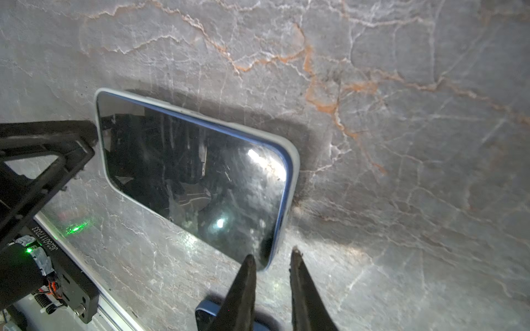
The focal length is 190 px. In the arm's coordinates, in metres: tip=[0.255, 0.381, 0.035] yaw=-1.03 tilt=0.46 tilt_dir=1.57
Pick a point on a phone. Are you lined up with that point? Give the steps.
Phone: at (208, 171)
Going straight down, the gripper lands at: (275, 255)
Gap right in the picture: about -0.038 m
Gap up in the picture: about 0.040 m
Picture right, in the arm's axes = (cos(yaw), sin(yaw)) = (cos(-1.03), sin(-1.03)) = (0.515, -0.857)
Picture up, in the arm's axes = (-sin(yaw), cos(yaw)) = (0.857, 0.515)
Move = gap right * picture right + gap up * picture up = -0.038 * (0.515, -0.857) + 0.040 * (0.857, 0.515) = (0.015, 0.053) m
Goal = tip + move = (0.255, 0.381) + (0.015, 0.053) = (0.270, 0.434) m
Distance to move = sqrt(0.015^2 + 0.053^2) = 0.055 m
Lined up (within 0.02 m)? 0.055 >= 0.02, so no
